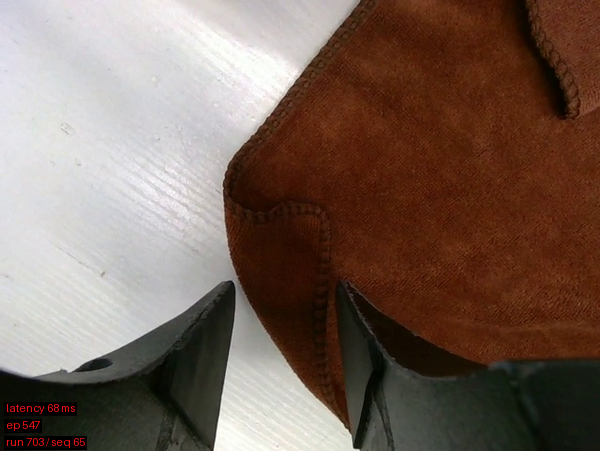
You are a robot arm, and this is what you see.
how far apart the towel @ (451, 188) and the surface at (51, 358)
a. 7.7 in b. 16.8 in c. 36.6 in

a

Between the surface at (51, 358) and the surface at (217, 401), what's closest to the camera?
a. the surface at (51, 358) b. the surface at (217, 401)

b

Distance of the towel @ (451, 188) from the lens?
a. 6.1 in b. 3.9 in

a

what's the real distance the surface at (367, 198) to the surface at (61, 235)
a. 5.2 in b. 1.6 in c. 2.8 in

a

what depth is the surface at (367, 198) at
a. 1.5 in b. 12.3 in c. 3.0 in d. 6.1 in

d

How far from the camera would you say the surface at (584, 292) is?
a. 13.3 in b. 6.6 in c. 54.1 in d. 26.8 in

b

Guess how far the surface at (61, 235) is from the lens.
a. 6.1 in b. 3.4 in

a

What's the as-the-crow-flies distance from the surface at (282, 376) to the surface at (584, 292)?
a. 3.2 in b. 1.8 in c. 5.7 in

c

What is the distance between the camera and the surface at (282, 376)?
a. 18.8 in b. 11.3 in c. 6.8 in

c

